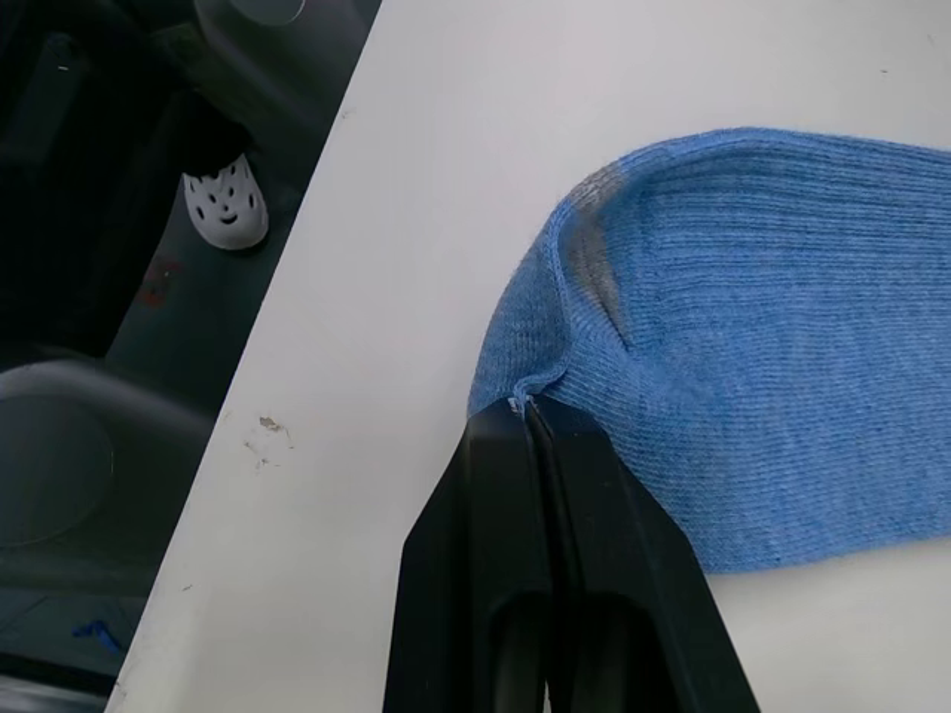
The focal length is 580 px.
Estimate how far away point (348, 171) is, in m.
0.119
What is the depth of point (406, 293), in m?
0.114
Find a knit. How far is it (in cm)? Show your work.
Location: (734, 296)
Edges: (710, 132), (710, 571)
Size in the image = 571 - 132 = 439 px
Real size: about 8.1 cm
Distance = focal length * real size / size in the image = 580 * 8.1 / 439 = 10.7 cm
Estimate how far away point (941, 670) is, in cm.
10.4
